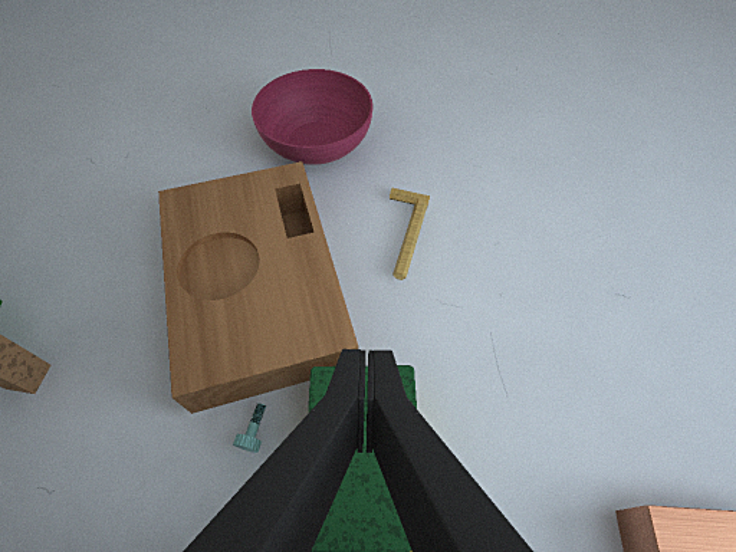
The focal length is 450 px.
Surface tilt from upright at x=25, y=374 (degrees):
0°
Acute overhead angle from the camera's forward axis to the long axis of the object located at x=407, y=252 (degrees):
17°
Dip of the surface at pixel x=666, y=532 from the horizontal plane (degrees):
0°
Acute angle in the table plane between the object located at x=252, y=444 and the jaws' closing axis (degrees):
77°
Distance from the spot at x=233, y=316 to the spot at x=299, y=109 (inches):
8.4 inches
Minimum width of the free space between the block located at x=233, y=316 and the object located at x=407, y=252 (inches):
1.5 inches
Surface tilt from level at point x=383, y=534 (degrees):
0°
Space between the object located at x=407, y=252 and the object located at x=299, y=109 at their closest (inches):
1.7 inches
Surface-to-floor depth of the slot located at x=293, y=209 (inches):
1.2 inches
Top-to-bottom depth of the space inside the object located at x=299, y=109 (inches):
1.4 inches
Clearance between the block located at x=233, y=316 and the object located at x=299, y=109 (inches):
0.3 inches
